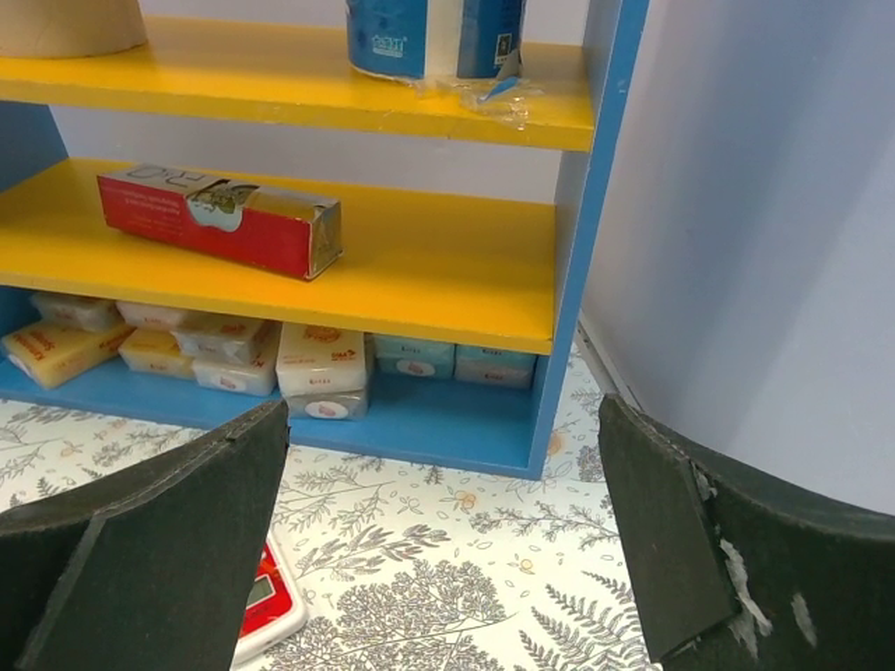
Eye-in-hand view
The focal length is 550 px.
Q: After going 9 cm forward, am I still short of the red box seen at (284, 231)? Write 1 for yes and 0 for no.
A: 1
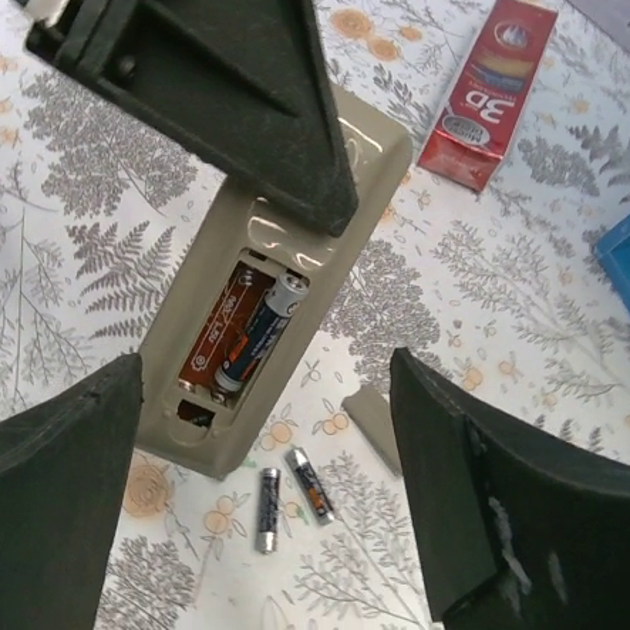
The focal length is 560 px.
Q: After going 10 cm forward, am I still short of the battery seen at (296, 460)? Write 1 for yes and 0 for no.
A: 0
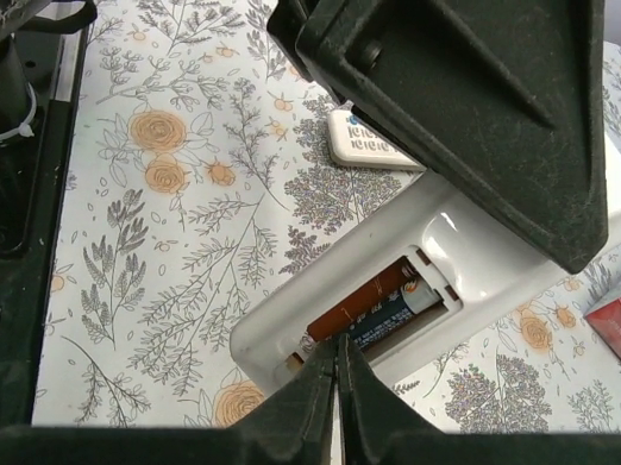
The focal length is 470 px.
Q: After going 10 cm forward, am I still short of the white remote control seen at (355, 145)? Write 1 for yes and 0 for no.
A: 1
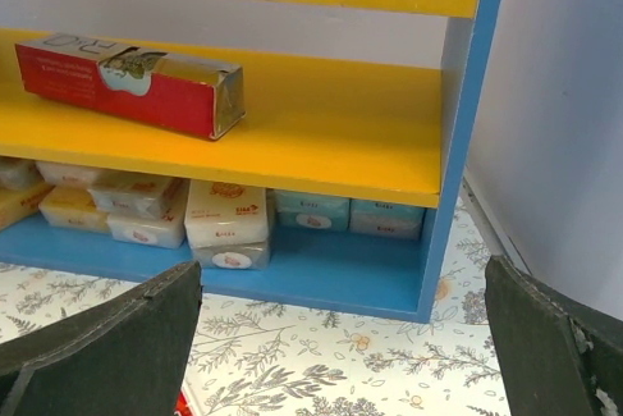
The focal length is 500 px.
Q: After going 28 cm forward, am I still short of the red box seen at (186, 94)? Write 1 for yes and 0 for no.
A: 0
